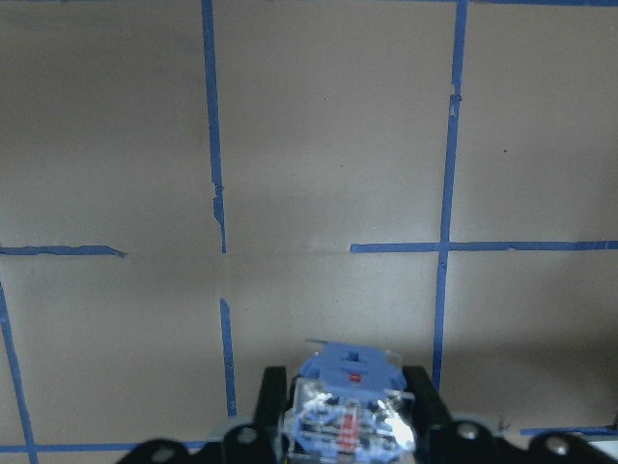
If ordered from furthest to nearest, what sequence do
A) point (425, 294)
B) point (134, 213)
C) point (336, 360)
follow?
1. point (425, 294)
2. point (134, 213)
3. point (336, 360)

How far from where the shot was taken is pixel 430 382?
0.467 ft

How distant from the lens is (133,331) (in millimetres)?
491

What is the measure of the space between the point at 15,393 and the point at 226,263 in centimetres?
28.8

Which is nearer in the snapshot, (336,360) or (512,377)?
(336,360)

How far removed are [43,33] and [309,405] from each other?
0.435m

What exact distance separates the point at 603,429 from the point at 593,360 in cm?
10.1

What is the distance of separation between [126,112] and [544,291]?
479 mm

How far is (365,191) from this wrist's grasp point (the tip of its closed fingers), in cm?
32.1

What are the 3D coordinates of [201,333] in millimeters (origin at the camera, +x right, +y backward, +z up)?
(-121, -495, -112)

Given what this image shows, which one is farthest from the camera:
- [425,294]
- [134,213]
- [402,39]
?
[425,294]

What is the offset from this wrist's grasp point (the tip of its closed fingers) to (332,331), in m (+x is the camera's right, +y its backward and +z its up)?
(0.012, -0.341, -0.053)

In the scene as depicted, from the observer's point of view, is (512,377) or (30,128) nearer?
(30,128)

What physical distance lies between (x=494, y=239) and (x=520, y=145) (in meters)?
0.100

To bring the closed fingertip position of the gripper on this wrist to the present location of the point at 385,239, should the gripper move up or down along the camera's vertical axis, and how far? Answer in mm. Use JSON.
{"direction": "up", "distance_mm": 50}

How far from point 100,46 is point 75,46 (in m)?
0.023

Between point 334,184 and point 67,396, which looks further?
point 67,396

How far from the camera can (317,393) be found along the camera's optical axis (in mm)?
148

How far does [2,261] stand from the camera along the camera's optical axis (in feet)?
1.525

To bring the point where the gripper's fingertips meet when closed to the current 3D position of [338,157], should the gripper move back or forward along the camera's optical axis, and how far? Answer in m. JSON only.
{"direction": "forward", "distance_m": 0.292}

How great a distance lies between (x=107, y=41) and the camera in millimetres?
416

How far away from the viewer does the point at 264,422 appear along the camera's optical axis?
12.0cm

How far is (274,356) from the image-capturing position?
506 mm

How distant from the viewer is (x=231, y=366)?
0.507 meters

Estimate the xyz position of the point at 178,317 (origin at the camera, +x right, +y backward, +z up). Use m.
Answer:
(-0.145, -0.489, -0.093)

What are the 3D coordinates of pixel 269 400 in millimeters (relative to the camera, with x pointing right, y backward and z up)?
(-12, -133, -50)

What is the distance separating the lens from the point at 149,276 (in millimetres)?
476
